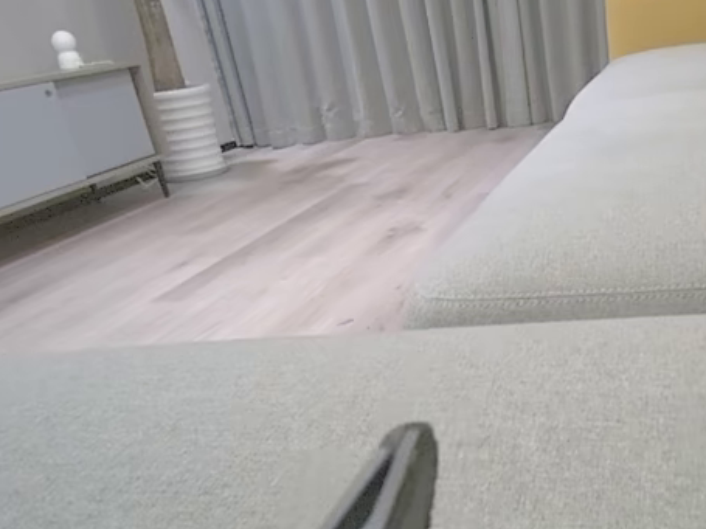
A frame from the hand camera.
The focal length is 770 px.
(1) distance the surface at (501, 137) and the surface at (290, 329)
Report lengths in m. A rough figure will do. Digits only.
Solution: 2.1
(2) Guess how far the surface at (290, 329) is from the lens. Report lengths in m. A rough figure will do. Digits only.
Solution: 1.7
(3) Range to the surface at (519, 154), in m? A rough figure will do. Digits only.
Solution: 3.1
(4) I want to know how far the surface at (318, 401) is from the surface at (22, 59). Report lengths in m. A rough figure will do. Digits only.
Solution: 3.1
